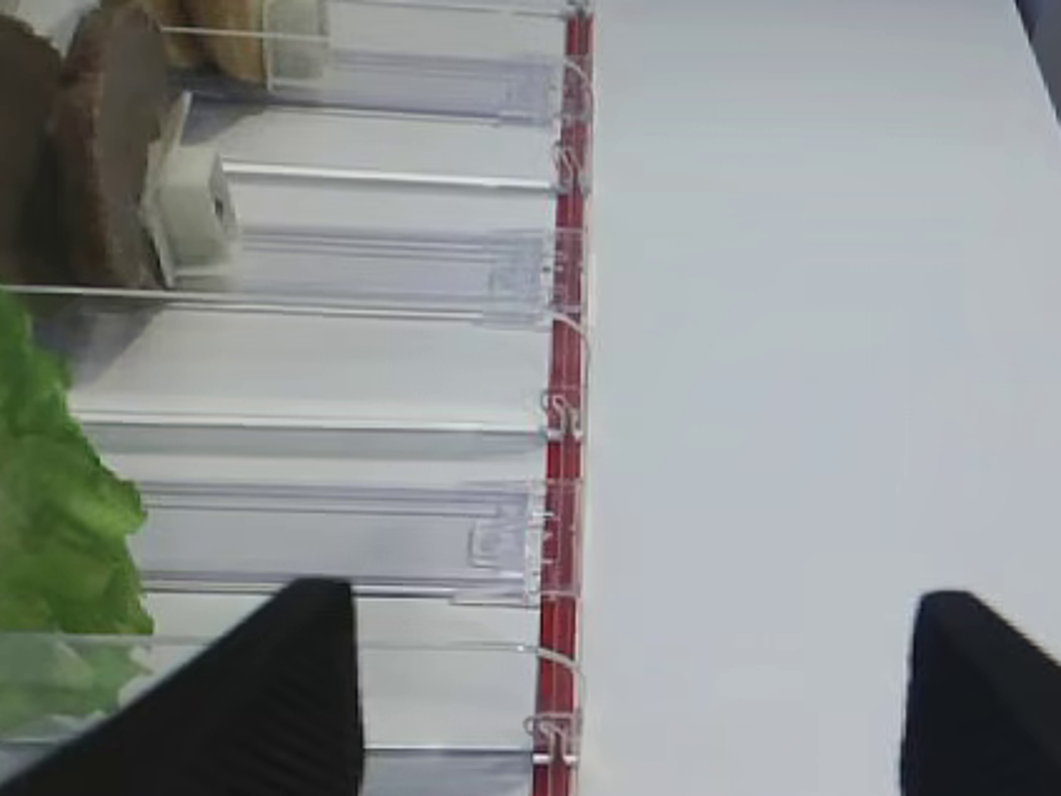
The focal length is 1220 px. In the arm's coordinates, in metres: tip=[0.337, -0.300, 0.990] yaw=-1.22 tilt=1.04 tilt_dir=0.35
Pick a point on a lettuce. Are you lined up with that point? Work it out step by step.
Lettuce: pixel (38, 564)
Where the gripper would land if lowered vertically: below the picture
Offset right in the picture: about -0.137 m
Offset up in the picture: about 0.086 m
Picture right, in the arm's axes = (cos(yaw), sin(yaw)) = (cos(-1.22), sin(-1.22)) = (0.344, -0.939)
Picture up, in the arm's axes = (-sin(yaw), cos(yaw)) = (0.939, 0.344)
Move = offset right * picture right + offset up * picture up = -0.137 * (0.344, -0.939) + 0.086 * (0.939, 0.344) = (0.034, 0.158) m
Target = tip + move = (0.337, -0.300) + (0.034, 0.158) = (0.371, -0.142) m
Distance to move = sqrt(0.034^2 + 0.158^2) = 0.162 m
Lined up (within 0.02 m)? 0.162 >= 0.02, so no
